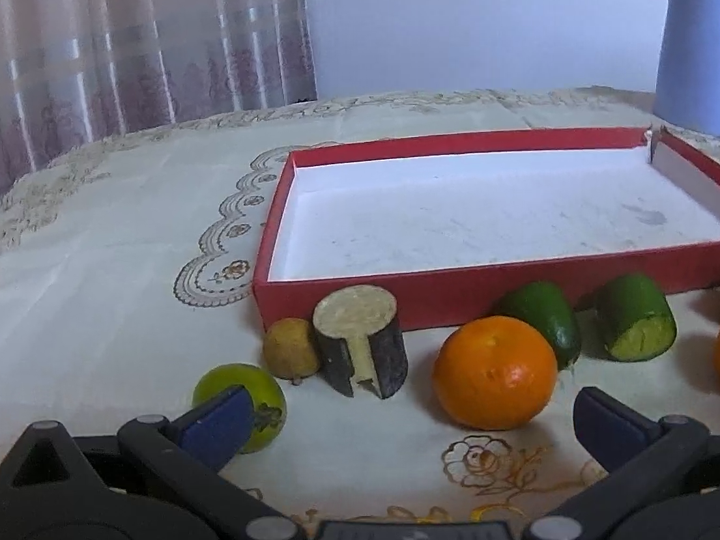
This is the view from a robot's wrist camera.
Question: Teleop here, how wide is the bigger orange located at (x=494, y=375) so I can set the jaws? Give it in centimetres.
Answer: Maybe 4.6 centimetres.

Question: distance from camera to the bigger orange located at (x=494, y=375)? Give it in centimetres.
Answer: Roughly 16.5 centimetres from the viewpoint.

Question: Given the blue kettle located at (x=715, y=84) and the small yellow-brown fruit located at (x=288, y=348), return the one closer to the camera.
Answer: The small yellow-brown fruit is the nearer one.

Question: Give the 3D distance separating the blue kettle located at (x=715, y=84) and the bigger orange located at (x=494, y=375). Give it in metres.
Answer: Roughly 0.551 metres in a straight line.

